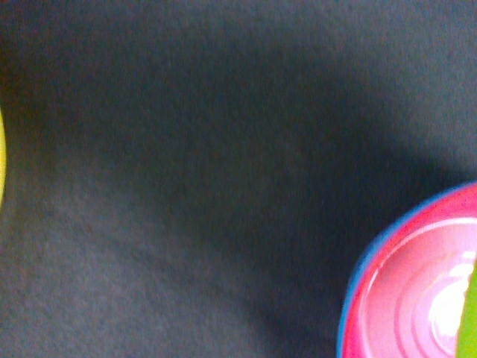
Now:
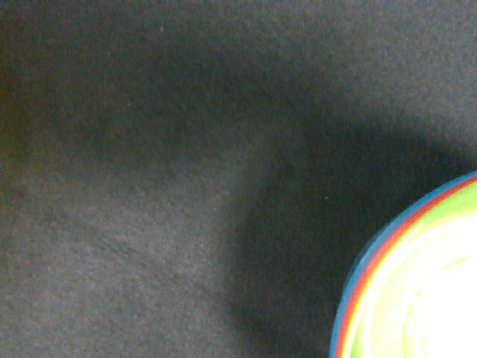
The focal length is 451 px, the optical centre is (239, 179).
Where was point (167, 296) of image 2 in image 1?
[185, 296]
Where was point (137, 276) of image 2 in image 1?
[158, 280]
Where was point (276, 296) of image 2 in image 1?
[282, 291]
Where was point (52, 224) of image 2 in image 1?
[80, 237]
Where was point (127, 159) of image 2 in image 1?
[144, 177]
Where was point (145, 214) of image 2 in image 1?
[163, 225]
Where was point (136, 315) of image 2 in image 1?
[158, 314]
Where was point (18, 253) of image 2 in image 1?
[50, 265]
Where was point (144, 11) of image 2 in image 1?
[153, 46]
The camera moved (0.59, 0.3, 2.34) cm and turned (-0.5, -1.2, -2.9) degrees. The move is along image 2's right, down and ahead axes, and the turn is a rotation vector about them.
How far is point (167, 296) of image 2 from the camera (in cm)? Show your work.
In image 1: (185, 296)
Lens distortion: small
Without the rotation = (185, 296) rotated by (0.5, 1.2, 2.9) degrees = (189, 289)
Disparity in x = 189 - 167 = 22 px
Pixels from centre = 189 - 239 = -50 px
Depth = (focal length * move right - pixels from centre * move ahead) / disparity = (451 * 0.59 - (-50) * 2.34) / 22 = (266.09 - (-117)) / 22 = 383.09 / 22 = 17.4 cm
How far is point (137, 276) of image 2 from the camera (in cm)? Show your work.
In image 1: (158, 280)
Lens distortion: small
Without the rotation = (158, 280) rotated by (0.5, 1.2, 2.9) degrees = (163, 272)
Disparity in x = 163 - 137 = 26 px
Pixels from centre = 163 - 239 = -76 px
Depth = (focal length * move right - pixels from centre * move ahead) / disparity = (451 * 0.59 - (-76) * 2.34) / 26 = (266.09 - (-177.84)) / 26 = 443.93 / 26 = 17.1 cm
